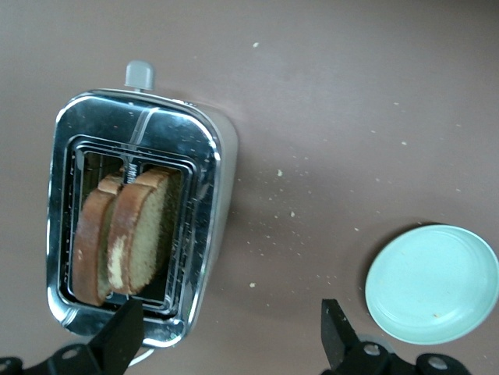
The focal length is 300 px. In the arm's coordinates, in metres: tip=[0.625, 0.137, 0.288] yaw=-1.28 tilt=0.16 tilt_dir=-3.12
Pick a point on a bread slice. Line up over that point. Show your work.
Bread slice: at (90, 283)
Going straight down, the gripper lands at: (253, 184)
Gap right in the picture ≈ -0.123 m
Gap up in the picture ≈ -0.026 m
Picture right, in the arm's axes = (cos(yaw), sin(yaw)) = (cos(-1.28), sin(-1.28)) = (0.287, -0.958)
Picture up, in the arm's axes = (-sin(yaw), cos(yaw)) = (0.958, 0.287)
Move = gap right · picture right + gap up · picture up = -0.123 · (0.287, -0.958) + (-0.026) · (0.958, 0.287) = (-0.060, 0.110) m
Goal = tip + move = (0.625, 0.137) + (-0.060, 0.110) = (0.565, 0.247) m
Length of the move = √((-0.060)² + 0.110²) = 0.125 m
Lined up before the move (within 0.02 m)? 0.125 ≥ 0.02, so no
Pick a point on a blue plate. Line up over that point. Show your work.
Blue plate: at (432, 285)
Going straight down, the gripper lands at: (253, 184)
Gap right in the picture ≈ 0.277 m
Gap up in the picture ≈ -0.164 m
Picture right, in the arm's axes = (cos(yaw), sin(yaw)) = (cos(-1.28), sin(-1.28)) = (0.287, -0.958)
Picture up, in the arm's axes = (-sin(yaw), cos(yaw)) = (0.958, 0.287)
Move = gap right · picture right + gap up · picture up = 0.277 · (0.287, -0.958) + (-0.164) · (0.958, 0.287) = (-0.078, -0.312) m
Goal = tip + move = (0.625, 0.137) + (-0.078, -0.312) = (0.547, -0.175) m
Length of the move = √((-0.078)² + (-0.312)²) = 0.322 m
Lined up before the move (within 0.02 m)? 0.322 ≥ 0.02, so no
